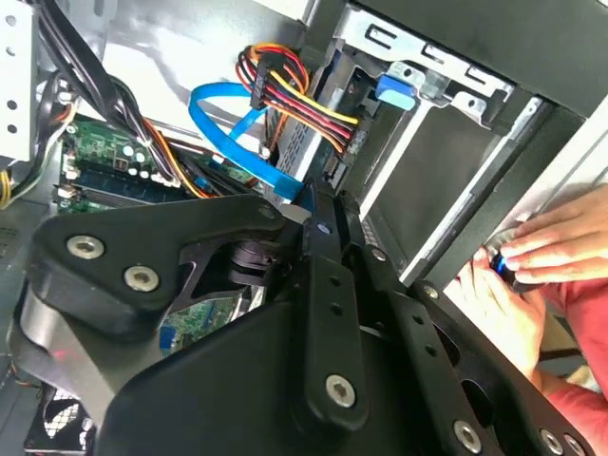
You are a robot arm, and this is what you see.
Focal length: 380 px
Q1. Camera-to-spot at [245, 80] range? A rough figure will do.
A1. The distance between the lens and the spot at [245, 80] is 17 centimetres.

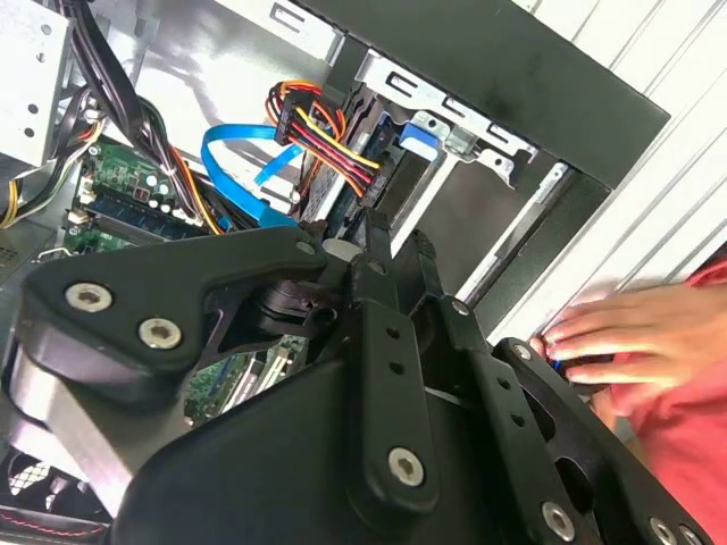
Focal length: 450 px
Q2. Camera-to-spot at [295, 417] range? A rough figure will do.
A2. The distance between the lens and the spot at [295, 417] is 7 centimetres.

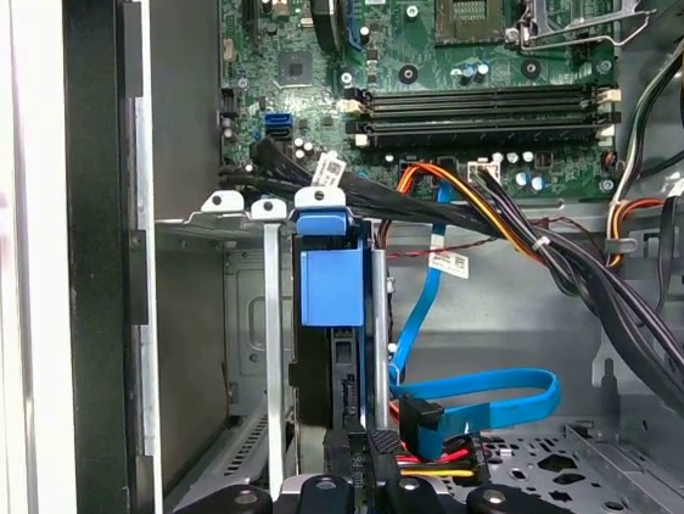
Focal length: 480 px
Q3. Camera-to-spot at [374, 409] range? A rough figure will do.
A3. The distance between the lens and the spot at [374, 409] is 18 centimetres.

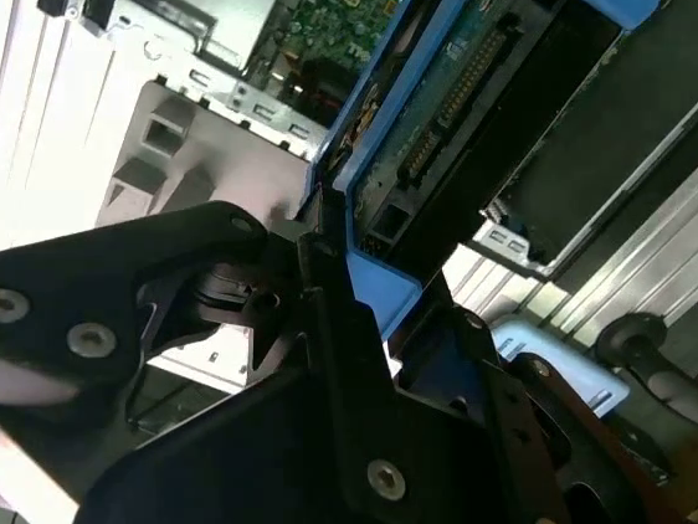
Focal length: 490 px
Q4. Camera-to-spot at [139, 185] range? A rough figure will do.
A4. The distance between the lens and the spot at [139, 185] is 43 centimetres.

